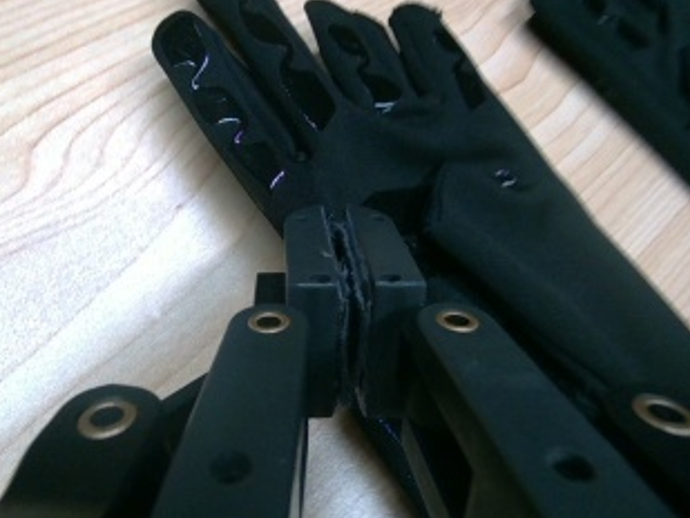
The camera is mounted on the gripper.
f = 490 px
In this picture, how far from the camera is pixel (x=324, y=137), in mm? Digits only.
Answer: 127
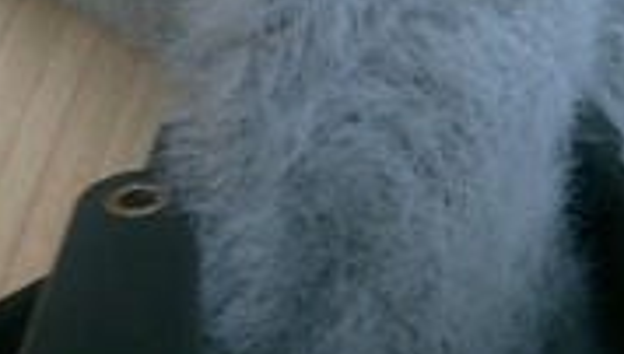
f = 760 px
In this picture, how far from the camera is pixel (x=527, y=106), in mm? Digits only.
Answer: 83
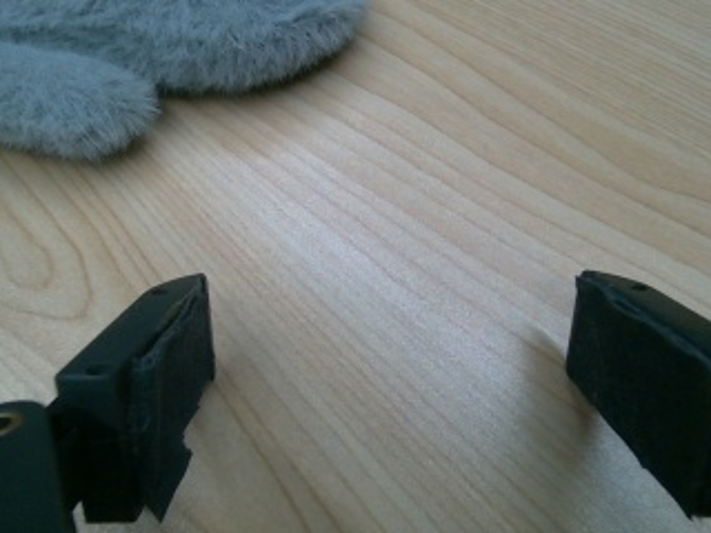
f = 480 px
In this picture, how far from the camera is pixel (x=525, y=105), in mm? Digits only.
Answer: 142
